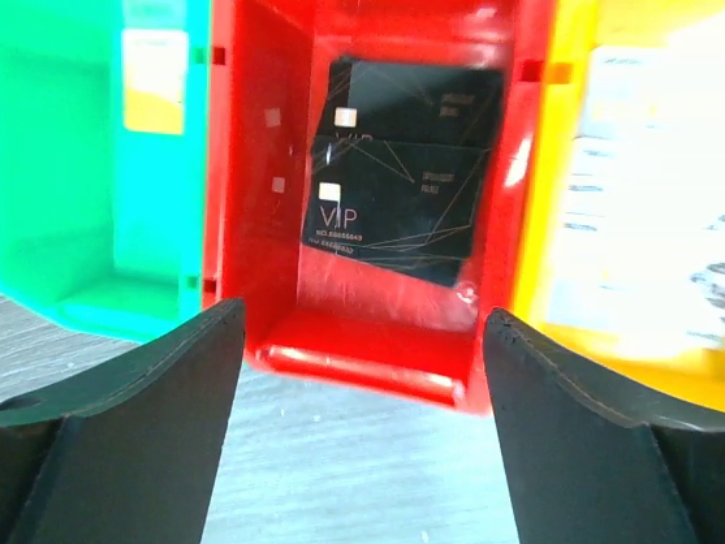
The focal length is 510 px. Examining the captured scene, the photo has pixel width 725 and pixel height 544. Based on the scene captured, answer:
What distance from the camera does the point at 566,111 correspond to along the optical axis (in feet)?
0.542

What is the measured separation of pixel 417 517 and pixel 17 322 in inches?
11.43

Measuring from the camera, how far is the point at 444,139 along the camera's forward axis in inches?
9.52

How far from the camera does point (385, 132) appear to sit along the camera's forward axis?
0.249m

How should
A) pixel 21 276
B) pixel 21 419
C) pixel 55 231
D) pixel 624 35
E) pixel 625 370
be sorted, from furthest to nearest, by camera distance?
pixel 55 231
pixel 21 276
pixel 625 370
pixel 624 35
pixel 21 419

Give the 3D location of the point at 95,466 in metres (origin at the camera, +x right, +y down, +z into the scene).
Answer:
(-0.038, 0.027, 0.072)

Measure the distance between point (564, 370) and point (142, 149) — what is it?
0.893ft

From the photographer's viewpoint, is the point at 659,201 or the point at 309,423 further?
the point at 309,423

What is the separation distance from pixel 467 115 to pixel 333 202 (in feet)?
0.259

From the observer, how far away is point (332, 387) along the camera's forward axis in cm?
29.1

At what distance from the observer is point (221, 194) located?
201 mm

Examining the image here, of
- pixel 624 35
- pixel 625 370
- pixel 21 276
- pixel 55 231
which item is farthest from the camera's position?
pixel 55 231

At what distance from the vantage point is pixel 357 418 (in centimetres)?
29.1

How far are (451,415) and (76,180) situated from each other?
0.799 feet

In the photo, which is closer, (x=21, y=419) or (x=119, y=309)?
(x=21, y=419)

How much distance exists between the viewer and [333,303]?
275mm

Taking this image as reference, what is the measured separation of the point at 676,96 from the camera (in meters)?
0.213

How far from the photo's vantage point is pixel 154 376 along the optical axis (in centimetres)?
9.3

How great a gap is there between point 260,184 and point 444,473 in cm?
18.4

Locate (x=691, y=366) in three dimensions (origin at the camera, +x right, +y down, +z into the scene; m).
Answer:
(0.152, 0.044, 0.232)

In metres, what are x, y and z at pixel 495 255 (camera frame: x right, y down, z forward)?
(0.048, -0.006, 0.183)

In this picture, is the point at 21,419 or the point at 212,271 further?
the point at 212,271

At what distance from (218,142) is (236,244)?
0.042m
